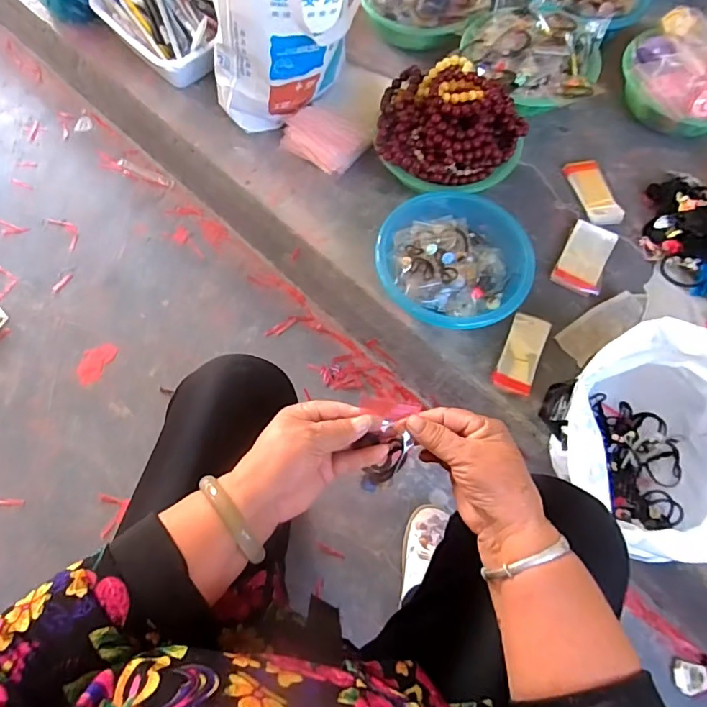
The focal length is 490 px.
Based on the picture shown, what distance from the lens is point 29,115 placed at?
43.35 inches

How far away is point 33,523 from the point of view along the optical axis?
77.3 cm

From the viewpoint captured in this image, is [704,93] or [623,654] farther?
[704,93]

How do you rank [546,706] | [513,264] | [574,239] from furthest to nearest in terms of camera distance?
[574,239]
[513,264]
[546,706]

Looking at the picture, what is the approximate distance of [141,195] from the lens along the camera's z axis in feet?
3.427

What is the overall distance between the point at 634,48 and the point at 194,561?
1.124 metres

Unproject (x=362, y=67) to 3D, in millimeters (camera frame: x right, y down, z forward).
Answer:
(9, -556, 966)

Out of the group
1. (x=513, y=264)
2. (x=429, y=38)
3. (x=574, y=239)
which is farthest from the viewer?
(x=429, y=38)

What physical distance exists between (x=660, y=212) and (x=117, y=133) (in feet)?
3.695

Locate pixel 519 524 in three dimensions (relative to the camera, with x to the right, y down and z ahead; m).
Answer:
(0.113, 0.121, 0.360)

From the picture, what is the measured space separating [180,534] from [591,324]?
704mm

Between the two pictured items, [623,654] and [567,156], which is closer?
[623,654]

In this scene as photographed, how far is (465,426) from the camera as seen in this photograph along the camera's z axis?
407 mm

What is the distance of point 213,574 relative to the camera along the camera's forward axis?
33.7cm

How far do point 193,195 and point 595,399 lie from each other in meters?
0.874

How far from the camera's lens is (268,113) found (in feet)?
2.813

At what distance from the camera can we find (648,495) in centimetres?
71.0

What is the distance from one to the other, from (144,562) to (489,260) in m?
0.626

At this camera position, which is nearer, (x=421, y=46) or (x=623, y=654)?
(x=623, y=654)

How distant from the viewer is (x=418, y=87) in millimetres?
801

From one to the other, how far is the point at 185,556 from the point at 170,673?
3.37 inches

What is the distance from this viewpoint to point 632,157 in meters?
0.935

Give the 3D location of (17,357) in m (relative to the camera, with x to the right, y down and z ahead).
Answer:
(-0.657, 0.009, 0.874)
